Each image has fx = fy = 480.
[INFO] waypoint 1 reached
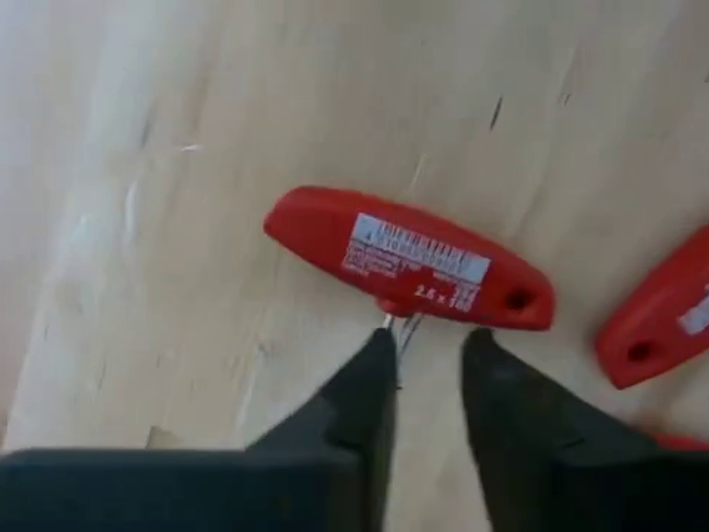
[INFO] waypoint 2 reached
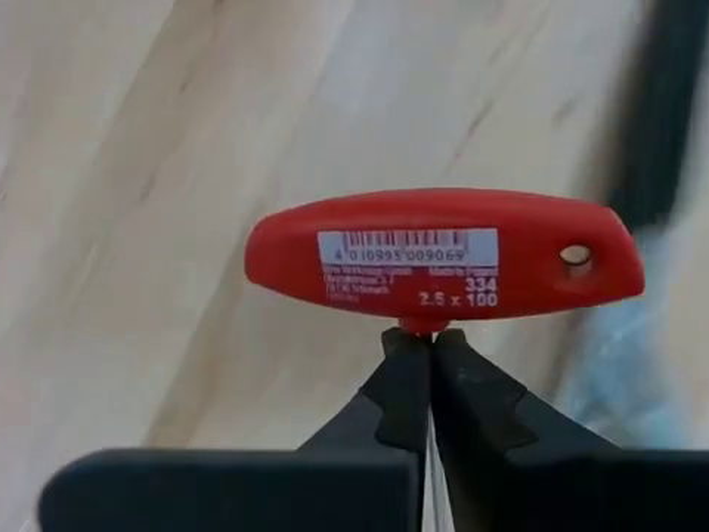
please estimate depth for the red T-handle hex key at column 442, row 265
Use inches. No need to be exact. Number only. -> 3
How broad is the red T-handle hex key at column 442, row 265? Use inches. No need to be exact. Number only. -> 1
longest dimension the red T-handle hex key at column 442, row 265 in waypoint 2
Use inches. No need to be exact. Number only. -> 3
